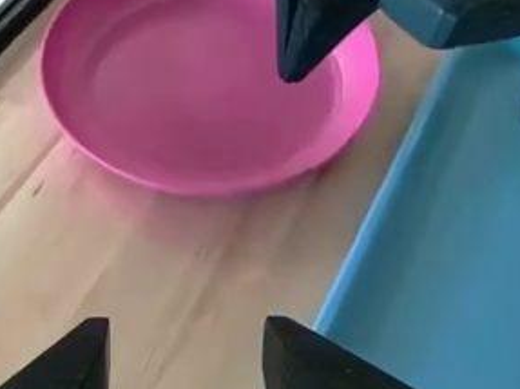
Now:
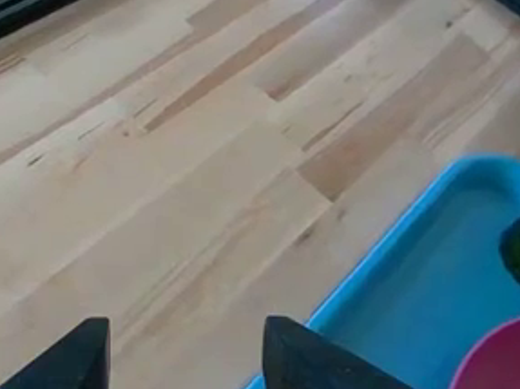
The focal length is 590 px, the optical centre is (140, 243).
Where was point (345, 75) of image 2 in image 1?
hidden
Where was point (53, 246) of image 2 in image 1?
[79, 265]
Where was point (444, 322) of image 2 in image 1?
[490, 210]
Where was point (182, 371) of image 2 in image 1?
[239, 343]
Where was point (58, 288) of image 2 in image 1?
[97, 302]
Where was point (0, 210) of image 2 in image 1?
[20, 247]
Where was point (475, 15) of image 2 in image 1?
out of view
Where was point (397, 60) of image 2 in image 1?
out of view
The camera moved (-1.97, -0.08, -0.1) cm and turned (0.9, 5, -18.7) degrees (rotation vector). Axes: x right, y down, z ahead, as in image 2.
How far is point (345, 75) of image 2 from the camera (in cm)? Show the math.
In image 1: hidden, so can't triangulate
Estimated depth ≈ 52.7 cm
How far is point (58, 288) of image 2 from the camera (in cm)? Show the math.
In image 1: (97, 302)
Lens distortion: small
Without the rotation = (97, 302) rotated by (-0.9, -5, 18.7) degrees = (27, 286)
Disparity in x = 27 - 58 = -31 px
Pixels from centre = 27 - 140 = -113 px
Depth = (focal length * move right - pixels from centre * move ahead) / disparity = (590 * (-1.97) - (-113) * (-0.1)) / (-31) = (-1162.3 - 11.3) / (-31) = -1173.6 / (-31) = 37.9 cm
